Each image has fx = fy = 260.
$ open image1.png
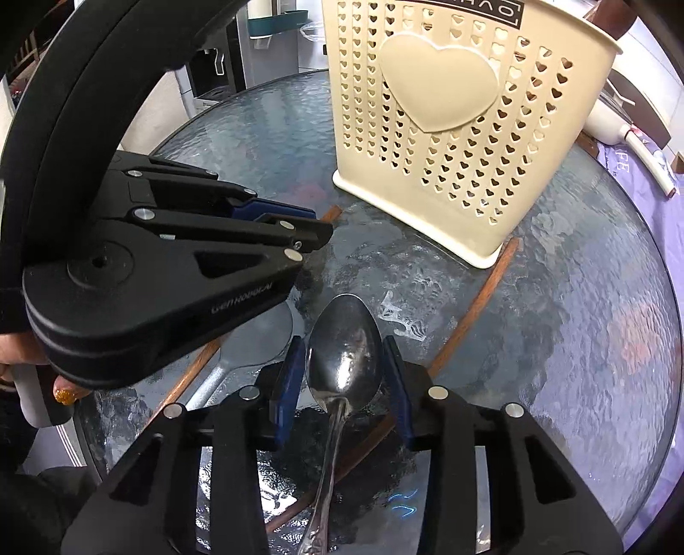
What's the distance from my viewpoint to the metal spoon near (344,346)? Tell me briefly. I'd estimate 11.2cm.
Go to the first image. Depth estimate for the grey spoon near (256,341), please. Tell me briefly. I'd say 13.2cm.
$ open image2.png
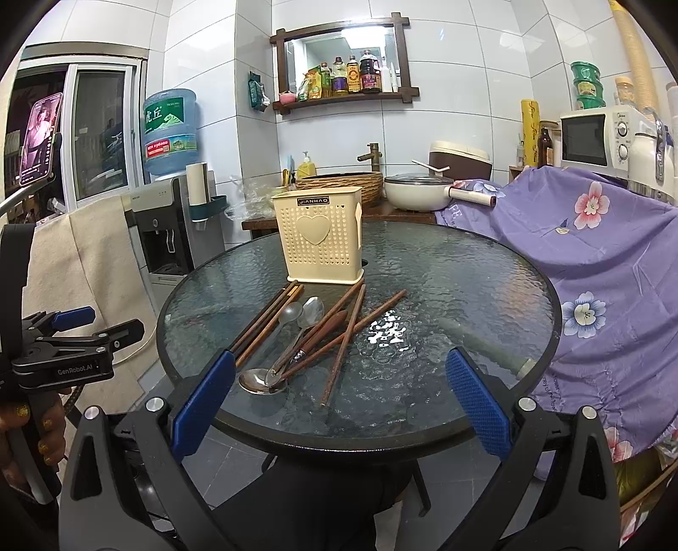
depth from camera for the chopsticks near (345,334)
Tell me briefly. Depth: 30.5cm.
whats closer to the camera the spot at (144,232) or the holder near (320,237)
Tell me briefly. The holder near (320,237) sits closer.
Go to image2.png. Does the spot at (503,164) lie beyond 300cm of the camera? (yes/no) No
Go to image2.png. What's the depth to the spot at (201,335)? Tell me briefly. Roughly 33.3cm.
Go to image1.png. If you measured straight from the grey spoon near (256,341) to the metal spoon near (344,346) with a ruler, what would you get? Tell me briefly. Close to 5.1cm.
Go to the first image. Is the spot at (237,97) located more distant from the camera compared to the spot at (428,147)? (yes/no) Yes
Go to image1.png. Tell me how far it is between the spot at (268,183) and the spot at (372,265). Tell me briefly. Close to 11.2cm.
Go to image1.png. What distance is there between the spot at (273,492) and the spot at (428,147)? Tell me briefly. About 19.0cm, straight-line.
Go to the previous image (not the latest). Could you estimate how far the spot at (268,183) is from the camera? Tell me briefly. 19.9cm from the camera.
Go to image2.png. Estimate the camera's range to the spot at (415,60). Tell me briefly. That's 99.0cm.
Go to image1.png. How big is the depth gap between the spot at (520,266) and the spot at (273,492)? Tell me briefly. It's 6.5cm farther away.
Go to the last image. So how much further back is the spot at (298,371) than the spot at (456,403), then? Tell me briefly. by 6.1cm
